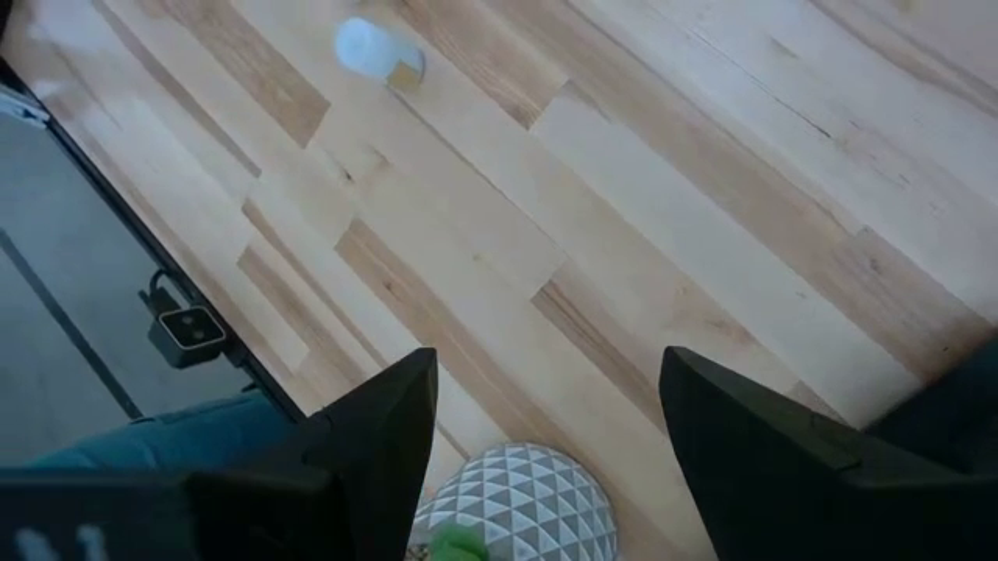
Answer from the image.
### Looking at the white bottle, how wide is it? Use mm. Just the number.
32

### How far is the white bottle from where the picture was taken? Use mm. Just the number.
324

### What would a ruler say the white bottle is, lengthwise? Use mm. Just the number.
63

### please estimate depth for the patterned pot
Use mm. Just the number.
303

